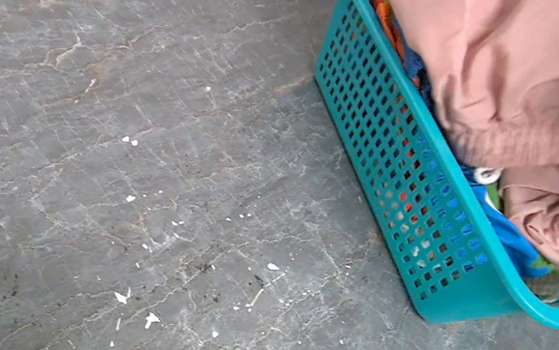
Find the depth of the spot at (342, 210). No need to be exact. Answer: 43 centimeters
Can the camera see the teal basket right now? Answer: yep
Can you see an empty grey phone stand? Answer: nope
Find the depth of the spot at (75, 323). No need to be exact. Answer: 25 centimeters
